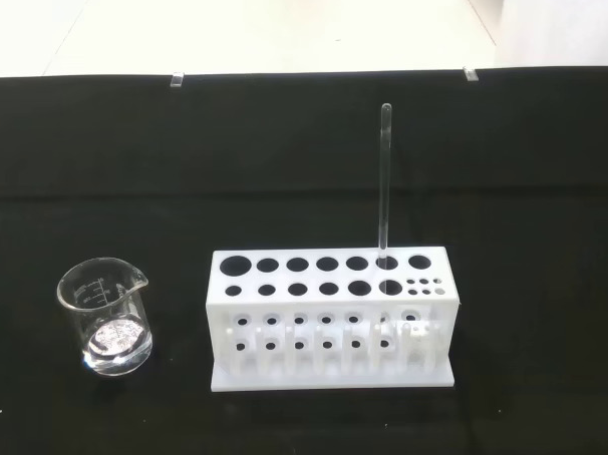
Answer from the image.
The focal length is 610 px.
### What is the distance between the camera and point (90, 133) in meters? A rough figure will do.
0.93

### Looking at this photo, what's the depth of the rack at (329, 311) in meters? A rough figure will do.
0.56

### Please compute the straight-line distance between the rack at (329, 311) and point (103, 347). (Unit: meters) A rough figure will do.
0.21

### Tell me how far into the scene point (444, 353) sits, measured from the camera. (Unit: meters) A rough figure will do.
0.59

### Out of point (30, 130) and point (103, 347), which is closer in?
point (103, 347)

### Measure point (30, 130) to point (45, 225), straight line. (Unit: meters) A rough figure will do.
0.24

